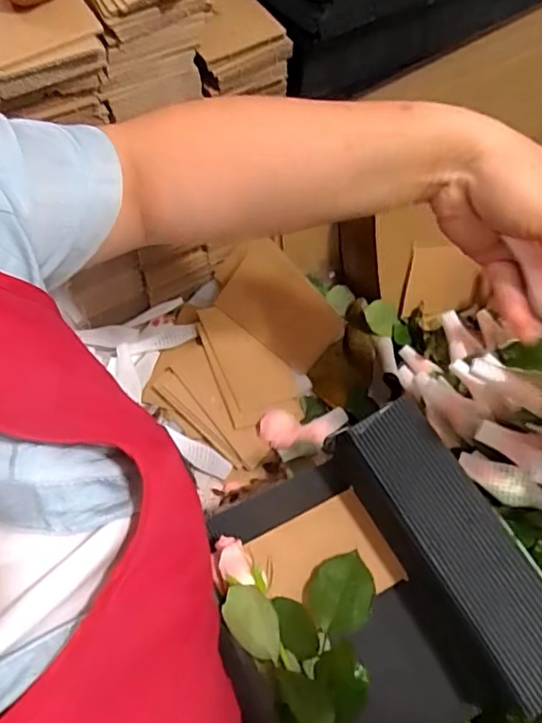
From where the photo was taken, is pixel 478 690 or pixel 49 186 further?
pixel 478 690

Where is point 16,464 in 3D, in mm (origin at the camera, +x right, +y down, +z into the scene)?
(-103, 42, 210)

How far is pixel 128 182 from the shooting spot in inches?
13.10

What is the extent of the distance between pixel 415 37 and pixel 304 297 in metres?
0.30

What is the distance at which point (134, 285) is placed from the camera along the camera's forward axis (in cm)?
62.3

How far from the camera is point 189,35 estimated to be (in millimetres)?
428

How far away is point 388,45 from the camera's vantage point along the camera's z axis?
587 millimetres

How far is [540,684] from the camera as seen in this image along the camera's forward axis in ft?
1.17

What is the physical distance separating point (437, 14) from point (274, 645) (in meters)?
0.61

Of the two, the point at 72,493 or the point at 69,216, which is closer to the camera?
the point at 72,493

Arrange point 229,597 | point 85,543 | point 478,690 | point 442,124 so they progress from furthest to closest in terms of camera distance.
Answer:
point 478,690
point 229,597
point 442,124
point 85,543

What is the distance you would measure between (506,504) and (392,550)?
97mm

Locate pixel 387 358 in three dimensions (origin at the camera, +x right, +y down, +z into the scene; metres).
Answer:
(0.133, -0.003, 0.648)

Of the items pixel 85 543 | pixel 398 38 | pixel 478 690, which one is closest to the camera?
pixel 85 543

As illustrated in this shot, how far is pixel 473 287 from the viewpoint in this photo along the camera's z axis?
2.318ft

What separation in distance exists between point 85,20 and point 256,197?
0.640ft

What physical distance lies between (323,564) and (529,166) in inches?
12.45

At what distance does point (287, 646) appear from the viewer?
0.40 m

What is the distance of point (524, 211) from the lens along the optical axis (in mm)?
308

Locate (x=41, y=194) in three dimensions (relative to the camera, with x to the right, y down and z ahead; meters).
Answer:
(-0.115, -0.084, 0.263)

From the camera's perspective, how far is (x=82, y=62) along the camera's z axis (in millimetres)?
377

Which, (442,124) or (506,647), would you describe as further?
(506,647)

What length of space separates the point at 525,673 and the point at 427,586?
0.09m
